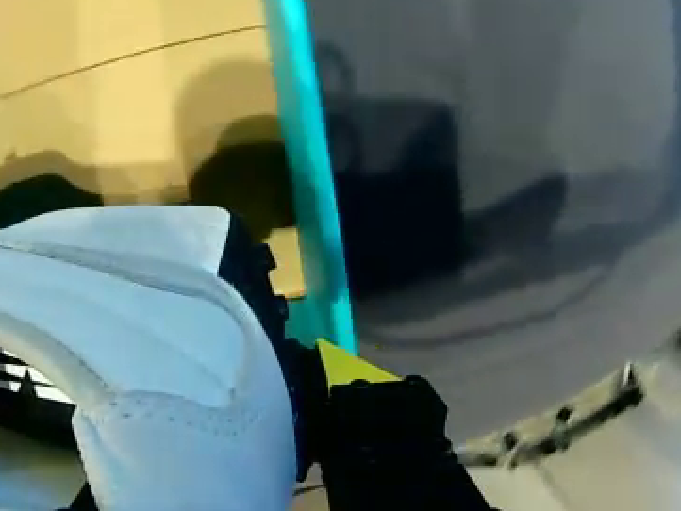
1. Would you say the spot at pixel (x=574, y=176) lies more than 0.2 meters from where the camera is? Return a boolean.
true
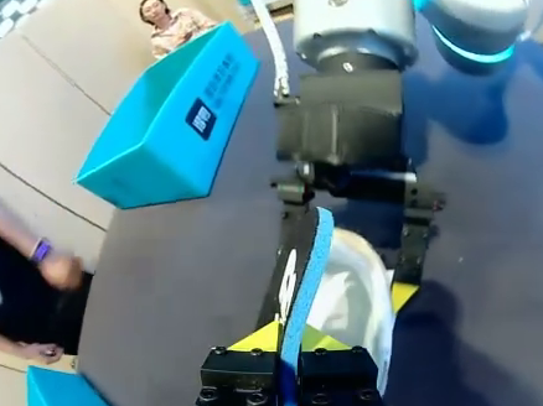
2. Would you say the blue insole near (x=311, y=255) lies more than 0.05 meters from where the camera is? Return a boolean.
true
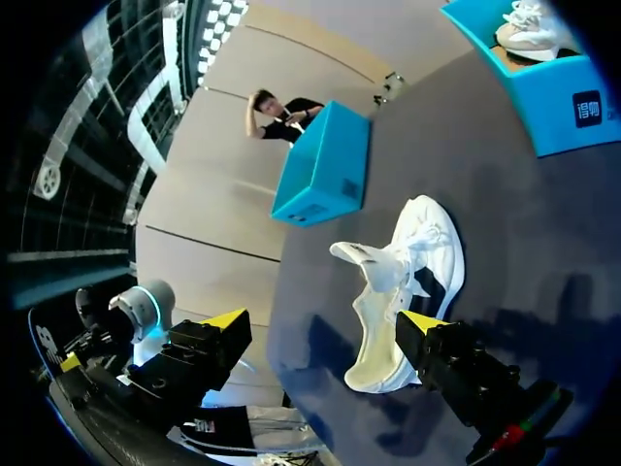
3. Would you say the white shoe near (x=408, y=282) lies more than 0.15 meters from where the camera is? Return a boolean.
true
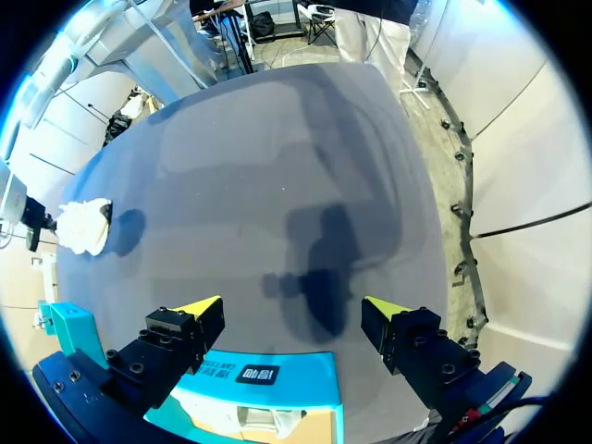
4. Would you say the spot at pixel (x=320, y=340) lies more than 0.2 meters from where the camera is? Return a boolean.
true
